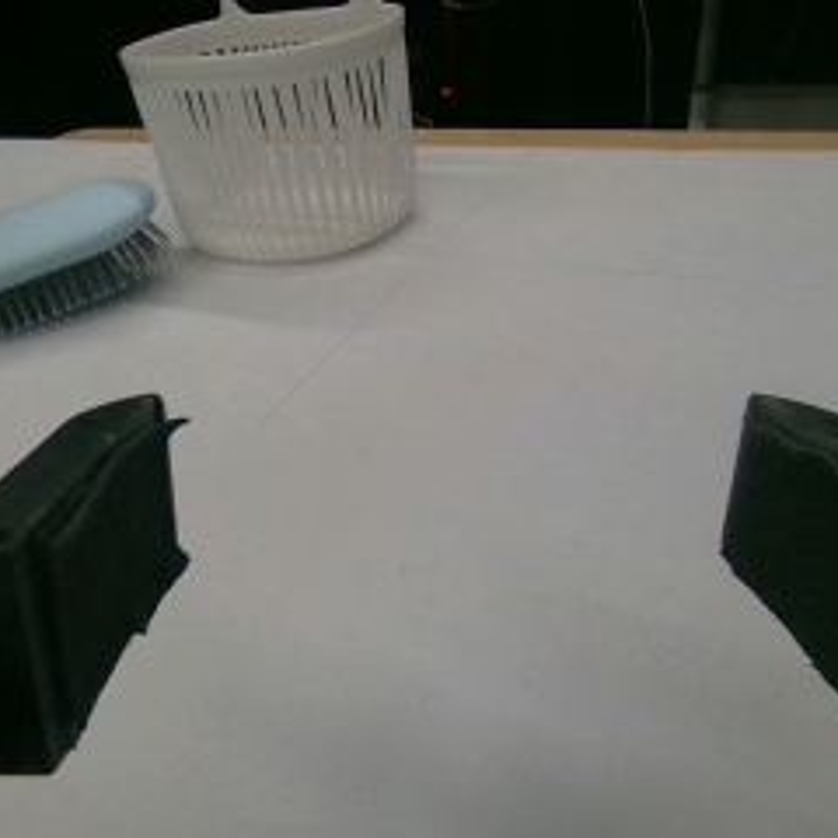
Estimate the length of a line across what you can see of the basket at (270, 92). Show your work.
Physical size: about 11.7 cm
Edges: (154, 138), (408, 119)
Size in the image = sqrt((408 - 154)^2 + (138 - 119)^2) = 255 px
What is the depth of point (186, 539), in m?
0.217
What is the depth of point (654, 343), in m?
0.264
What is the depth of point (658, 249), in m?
0.322
